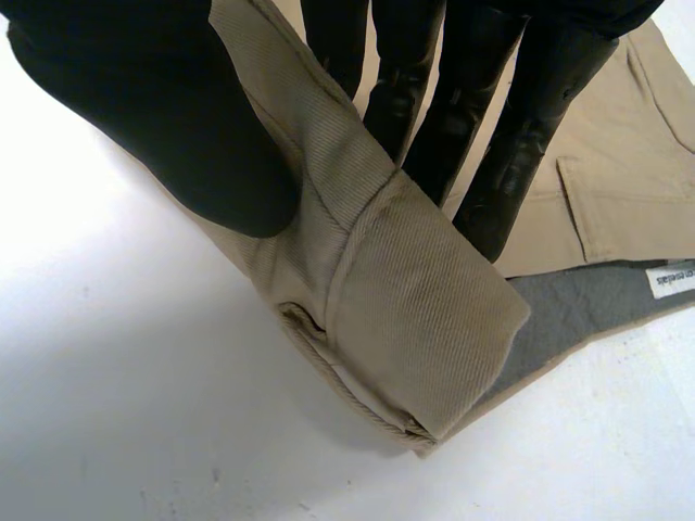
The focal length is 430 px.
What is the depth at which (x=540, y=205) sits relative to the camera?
233 millimetres

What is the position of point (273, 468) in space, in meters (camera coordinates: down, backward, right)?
(0.073, -0.147, -0.024)

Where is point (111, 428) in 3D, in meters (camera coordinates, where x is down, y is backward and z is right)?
(0.055, -0.137, -0.075)

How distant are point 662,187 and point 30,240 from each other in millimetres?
337

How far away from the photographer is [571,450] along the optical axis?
187 millimetres

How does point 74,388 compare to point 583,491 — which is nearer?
point 74,388

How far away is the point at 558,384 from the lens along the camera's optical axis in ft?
0.645

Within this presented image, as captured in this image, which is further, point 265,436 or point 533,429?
point 533,429

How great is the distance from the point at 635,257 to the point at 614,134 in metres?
0.091

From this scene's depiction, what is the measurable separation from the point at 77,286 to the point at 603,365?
0.764 feet

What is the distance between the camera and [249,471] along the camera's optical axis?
0.144 metres

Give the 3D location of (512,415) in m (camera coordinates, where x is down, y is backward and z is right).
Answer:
(0.068, -0.183, 0.072)

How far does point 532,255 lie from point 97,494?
0.682 feet

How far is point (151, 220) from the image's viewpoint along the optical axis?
0.162m

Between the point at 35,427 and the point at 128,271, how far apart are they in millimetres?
55

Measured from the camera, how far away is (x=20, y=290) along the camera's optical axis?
0.466ft

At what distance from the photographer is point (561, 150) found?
0.254 metres

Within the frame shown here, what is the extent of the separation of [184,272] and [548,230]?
184 millimetres

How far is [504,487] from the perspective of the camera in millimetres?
171

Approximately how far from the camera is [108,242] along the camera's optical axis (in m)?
0.154
